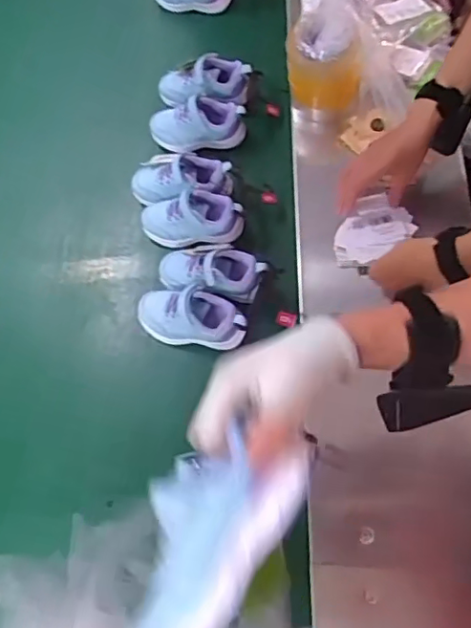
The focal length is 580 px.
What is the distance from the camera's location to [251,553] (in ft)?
1.105

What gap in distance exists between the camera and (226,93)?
36.73 inches

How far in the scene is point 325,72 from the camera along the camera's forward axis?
853 mm

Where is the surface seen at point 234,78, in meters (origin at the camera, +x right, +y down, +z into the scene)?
(-0.002, -0.385, 0.930)

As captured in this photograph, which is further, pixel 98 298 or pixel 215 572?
pixel 98 298

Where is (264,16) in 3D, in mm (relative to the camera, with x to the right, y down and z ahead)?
(52, -536, 1021)

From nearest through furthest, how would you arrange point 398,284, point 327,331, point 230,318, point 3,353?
point 327,331, point 398,284, point 230,318, point 3,353

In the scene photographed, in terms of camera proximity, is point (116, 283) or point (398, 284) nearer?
point (398, 284)

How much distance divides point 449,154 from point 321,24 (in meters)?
0.255

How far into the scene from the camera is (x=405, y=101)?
0.849 m

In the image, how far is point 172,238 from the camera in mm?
853

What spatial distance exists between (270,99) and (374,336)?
0.626 meters

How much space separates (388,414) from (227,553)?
0.564ft

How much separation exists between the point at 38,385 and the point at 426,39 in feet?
2.649

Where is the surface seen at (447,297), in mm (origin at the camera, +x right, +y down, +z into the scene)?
(155, -12, 427)

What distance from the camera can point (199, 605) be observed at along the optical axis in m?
0.330

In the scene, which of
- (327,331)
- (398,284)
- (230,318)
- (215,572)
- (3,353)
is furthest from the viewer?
(3,353)

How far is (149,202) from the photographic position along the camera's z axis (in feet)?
2.931

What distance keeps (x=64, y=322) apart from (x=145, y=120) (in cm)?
41.2

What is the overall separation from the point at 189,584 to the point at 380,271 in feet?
1.478

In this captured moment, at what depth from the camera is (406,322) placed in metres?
0.418

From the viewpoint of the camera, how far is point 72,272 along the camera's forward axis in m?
0.891
